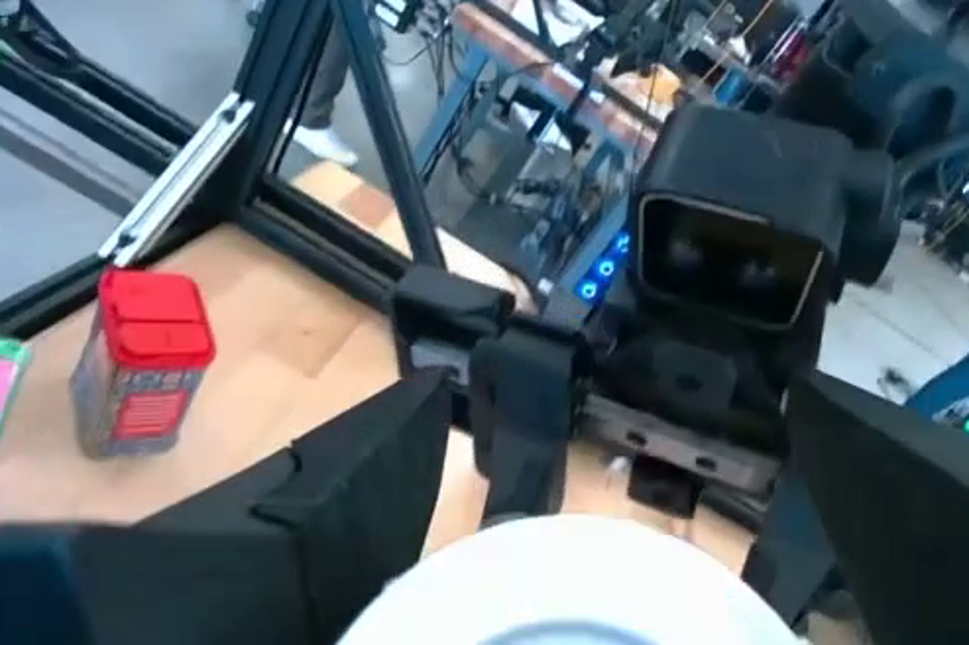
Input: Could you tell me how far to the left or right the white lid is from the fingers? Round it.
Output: 1 cm left
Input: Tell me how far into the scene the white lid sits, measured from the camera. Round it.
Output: approximately 6 cm
